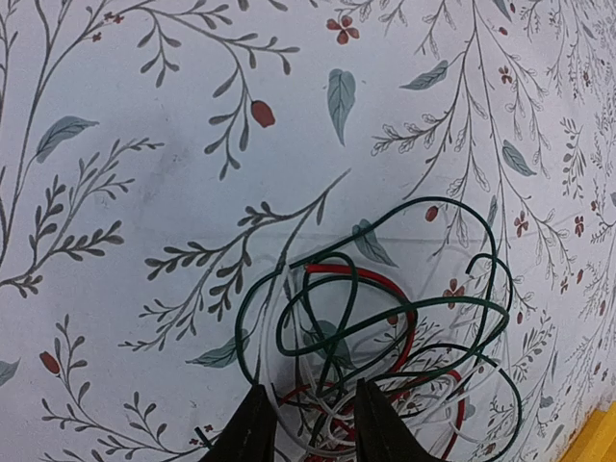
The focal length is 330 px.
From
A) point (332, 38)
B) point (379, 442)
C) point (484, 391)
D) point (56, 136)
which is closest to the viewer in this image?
point (379, 442)

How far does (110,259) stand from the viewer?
10.4 cm

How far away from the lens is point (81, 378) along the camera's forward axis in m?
0.10

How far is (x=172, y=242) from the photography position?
0.362 feet

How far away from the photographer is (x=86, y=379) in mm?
101

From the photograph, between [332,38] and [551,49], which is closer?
[332,38]

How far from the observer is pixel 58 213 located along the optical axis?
96 mm

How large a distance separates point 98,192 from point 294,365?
10.1 centimetres

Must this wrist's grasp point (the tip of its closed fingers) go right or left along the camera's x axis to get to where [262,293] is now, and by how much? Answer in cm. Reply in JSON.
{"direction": "left", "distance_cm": 1.9}

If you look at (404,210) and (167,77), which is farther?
(404,210)

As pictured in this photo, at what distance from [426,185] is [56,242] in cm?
15.4

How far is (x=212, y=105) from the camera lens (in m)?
0.11

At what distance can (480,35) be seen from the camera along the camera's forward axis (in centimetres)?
14.7

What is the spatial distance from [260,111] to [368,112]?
0.146 feet

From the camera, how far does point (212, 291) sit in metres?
0.12

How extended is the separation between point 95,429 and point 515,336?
9.03 inches

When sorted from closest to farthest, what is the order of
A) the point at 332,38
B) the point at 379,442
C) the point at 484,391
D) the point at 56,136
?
the point at 379,442 < the point at 56,136 < the point at 332,38 < the point at 484,391

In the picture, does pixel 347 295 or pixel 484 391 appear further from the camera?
pixel 484 391

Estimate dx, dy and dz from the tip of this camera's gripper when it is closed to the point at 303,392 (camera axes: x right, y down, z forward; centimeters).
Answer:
(-0.4, 1.7, 3.5)

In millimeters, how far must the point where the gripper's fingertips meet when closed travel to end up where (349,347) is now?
43

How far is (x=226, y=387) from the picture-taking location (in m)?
0.12

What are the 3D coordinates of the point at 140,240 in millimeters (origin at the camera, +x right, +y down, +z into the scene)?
(-60, 4, 107)

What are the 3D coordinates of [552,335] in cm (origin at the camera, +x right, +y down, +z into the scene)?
(17.5, 7.7, 18.2)

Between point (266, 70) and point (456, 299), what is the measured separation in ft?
0.44

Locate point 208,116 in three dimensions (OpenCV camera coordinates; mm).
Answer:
(-37, -41, 111)

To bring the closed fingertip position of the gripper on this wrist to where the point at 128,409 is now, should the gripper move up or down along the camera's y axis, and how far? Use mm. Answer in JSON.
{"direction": "down", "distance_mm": 22}
